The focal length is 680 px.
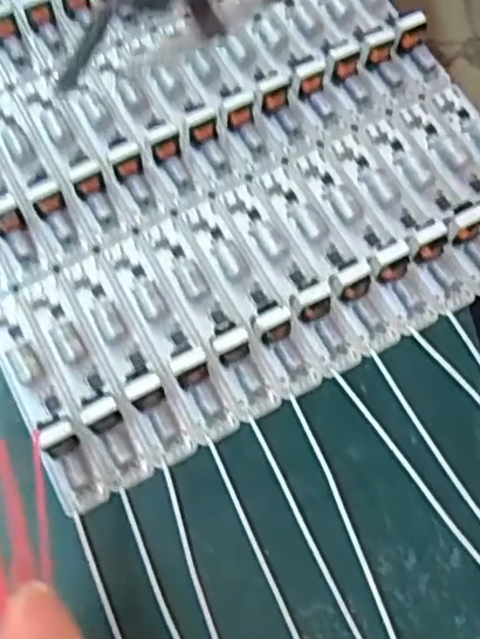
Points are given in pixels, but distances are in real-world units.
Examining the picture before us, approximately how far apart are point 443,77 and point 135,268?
0.457ft

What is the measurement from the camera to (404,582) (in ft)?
0.675

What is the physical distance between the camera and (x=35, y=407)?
21.3cm

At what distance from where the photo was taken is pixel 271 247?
228 millimetres

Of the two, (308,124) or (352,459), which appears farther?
(308,124)

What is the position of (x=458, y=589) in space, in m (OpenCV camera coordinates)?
(0.062, 0.077, 0.206)

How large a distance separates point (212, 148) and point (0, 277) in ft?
0.284

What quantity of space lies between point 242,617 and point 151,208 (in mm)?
133

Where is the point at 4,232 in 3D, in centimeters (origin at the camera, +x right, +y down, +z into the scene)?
(-8.1, -3.0, 22.8)

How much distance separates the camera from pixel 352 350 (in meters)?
0.226

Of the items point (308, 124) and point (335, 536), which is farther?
point (308, 124)

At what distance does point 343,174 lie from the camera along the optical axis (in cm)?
24.7

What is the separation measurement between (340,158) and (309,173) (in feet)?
0.043

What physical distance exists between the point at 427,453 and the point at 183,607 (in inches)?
3.41

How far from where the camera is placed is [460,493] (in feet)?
0.699

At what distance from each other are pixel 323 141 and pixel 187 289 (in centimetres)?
7.9

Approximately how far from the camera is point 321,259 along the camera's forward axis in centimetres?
23.5

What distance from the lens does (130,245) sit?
0.232 meters

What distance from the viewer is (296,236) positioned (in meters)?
0.236

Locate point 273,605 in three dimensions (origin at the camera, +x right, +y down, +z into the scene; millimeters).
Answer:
(9, 81, 201)
